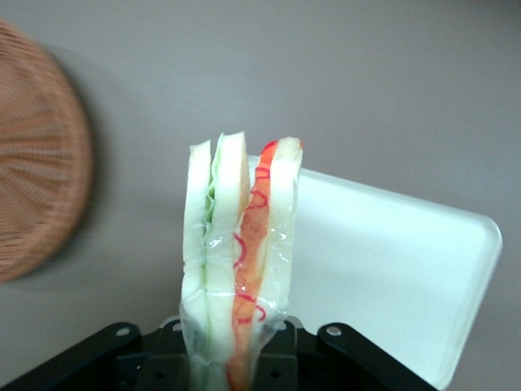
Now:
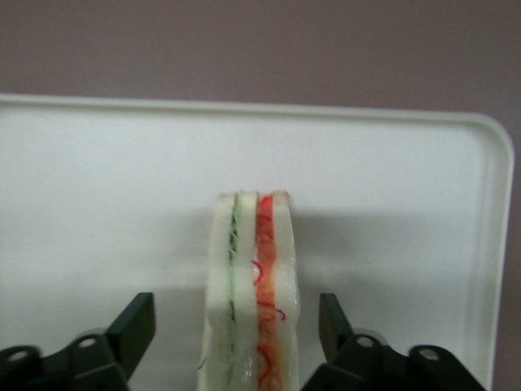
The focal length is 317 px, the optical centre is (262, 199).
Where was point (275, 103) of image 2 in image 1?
[391, 188]
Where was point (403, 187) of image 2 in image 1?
[443, 245]
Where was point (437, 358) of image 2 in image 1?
on the gripper
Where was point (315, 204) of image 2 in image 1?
[397, 243]
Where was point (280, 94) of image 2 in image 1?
[395, 184]
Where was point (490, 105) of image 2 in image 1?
[498, 213]
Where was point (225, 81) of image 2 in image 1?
[368, 170]
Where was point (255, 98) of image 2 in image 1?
[381, 183]
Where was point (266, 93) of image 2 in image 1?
[388, 182]
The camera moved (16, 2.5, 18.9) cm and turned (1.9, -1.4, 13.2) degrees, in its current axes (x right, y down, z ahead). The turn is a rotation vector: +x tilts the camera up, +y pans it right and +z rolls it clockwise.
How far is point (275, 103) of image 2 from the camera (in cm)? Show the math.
In image 1: (391, 188)
Lens distortion: small
With the camera's turn undone = (391, 188) rotated by (-1.9, 1.4, -13.2) degrees = (395, 168)
Parallax in x = 395 - 275 = 120 px
Pixels from centre = 395 - 262 = 133 px
Depth = (focal length · move right - pixels from centre · move ahead) / parallax = (317 · 16 - 133 · 18.9) / 120 = (5072 - 2513.7) / 120 = 2558.3 / 120 = 21.3 cm
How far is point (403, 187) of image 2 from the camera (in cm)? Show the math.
In image 1: (443, 245)
Lens distortion: small
With the camera's turn undone = (443, 245) rotated by (-1.9, 1.4, -13.2) degrees = (461, 212)
Parallax in x = 461 - 403 = 58 px
Pixels from centre = 461 - 262 = 199 px
Depth = (focal length · move right - pixels from centre · move ahead) / parallax = (317 · 16 - 199 · 18.9) / 58 = (5072 - 3761.1) / 58 = 1310.9 / 58 = 22.6 cm
